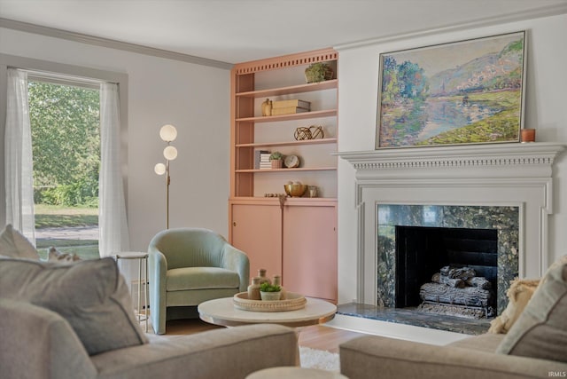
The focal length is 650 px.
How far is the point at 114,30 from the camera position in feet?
18.5

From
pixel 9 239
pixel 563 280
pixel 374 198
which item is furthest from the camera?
pixel 374 198

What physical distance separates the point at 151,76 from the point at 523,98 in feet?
11.4

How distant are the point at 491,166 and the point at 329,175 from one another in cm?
191

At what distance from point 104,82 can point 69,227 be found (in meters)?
1.38

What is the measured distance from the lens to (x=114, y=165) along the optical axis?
6035 mm

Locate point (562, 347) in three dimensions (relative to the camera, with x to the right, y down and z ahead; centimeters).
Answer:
(86, 49, 199)

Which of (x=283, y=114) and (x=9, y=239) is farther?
(x=283, y=114)

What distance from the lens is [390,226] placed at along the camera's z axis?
5766 mm

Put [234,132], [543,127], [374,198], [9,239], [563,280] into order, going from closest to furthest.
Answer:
[563,280], [9,239], [543,127], [374,198], [234,132]

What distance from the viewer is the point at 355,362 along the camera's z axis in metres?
2.23

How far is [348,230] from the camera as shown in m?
6.09

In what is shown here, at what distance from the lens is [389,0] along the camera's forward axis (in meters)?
4.66

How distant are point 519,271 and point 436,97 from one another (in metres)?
1.58

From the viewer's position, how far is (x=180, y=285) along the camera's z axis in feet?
17.2

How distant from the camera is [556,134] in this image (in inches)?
193

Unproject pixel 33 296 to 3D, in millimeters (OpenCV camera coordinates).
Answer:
(-809, 346, 2088)

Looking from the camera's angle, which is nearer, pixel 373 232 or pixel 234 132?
pixel 373 232

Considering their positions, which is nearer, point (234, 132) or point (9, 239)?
point (9, 239)

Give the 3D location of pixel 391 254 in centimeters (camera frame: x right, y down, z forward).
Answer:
(96, 57, 574)

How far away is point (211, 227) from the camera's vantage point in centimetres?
697

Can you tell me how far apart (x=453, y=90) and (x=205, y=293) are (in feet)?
8.72

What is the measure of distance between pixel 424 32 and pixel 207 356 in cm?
414
